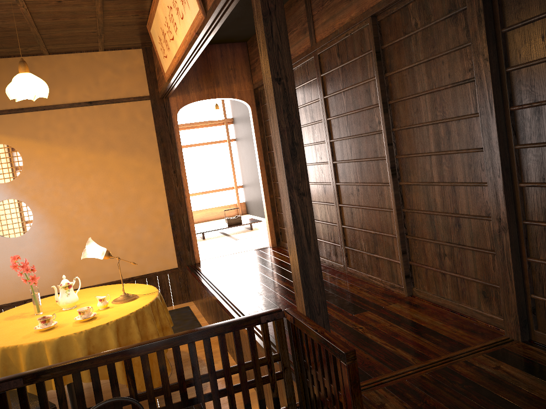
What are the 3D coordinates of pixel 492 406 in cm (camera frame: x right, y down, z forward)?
(90, 83, 202)

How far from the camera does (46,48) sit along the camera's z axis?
16.5 ft

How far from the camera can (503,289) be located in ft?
8.56

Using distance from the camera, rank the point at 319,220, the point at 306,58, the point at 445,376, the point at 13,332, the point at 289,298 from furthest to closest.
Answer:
the point at 319,220, the point at 306,58, the point at 289,298, the point at 13,332, the point at 445,376

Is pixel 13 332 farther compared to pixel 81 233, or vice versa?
pixel 81 233

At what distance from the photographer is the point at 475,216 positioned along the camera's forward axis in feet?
9.17

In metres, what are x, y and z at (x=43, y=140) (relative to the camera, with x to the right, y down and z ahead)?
(-2.50, -0.70, 5.33)

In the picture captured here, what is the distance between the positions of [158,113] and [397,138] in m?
3.22

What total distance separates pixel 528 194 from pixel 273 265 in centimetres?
312

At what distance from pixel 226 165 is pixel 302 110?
1000 cm

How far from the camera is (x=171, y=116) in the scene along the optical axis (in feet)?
18.9

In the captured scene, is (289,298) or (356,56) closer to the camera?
(356,56)

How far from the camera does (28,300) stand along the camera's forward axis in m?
5.35

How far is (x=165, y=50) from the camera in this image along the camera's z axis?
4.37 m

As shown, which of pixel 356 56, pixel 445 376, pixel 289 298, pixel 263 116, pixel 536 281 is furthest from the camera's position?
pixel 263 116

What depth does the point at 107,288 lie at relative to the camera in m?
4.13

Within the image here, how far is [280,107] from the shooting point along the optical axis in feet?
6.82

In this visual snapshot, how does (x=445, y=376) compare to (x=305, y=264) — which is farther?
(x=445, y=376)

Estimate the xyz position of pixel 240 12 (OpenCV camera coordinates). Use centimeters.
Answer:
(-32, -189, 477)

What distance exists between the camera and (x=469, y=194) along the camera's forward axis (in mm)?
2832

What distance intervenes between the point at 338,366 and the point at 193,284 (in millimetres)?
4110

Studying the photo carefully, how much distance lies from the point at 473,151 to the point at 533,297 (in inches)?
32.7

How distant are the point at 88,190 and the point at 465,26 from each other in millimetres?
4316
